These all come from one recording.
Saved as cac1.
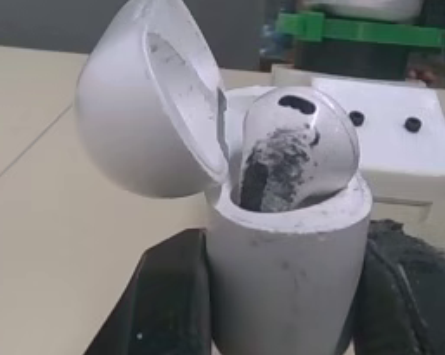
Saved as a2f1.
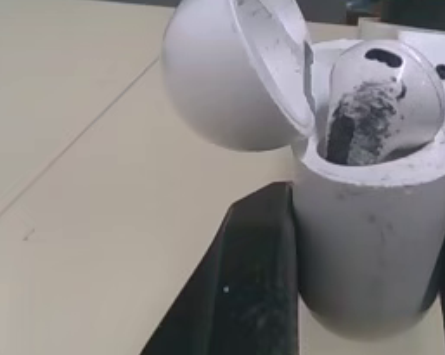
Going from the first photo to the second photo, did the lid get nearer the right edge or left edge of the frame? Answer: right edge
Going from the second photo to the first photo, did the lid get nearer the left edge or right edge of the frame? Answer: left edge
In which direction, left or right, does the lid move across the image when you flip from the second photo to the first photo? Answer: left
